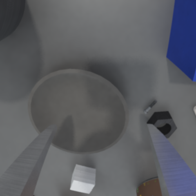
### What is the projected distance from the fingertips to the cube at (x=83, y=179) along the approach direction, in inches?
1.2 inches along the approach axis.

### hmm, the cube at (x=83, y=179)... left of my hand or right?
Pretty sure it's left.

